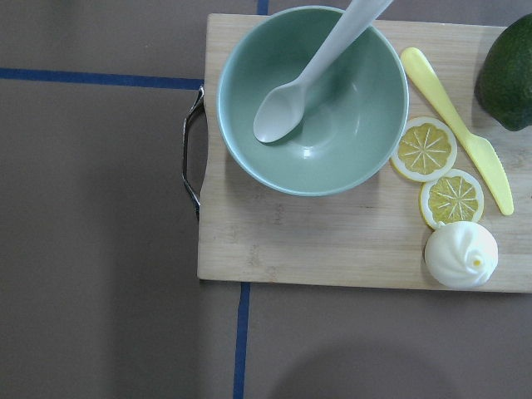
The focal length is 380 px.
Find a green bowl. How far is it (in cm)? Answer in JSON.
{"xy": [312, 100], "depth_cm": 32.6}
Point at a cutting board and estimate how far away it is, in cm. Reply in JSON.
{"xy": [274, 248], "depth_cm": 34.9}
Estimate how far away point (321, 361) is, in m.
0.360
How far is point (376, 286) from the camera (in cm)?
35.2
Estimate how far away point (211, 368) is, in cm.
36.0
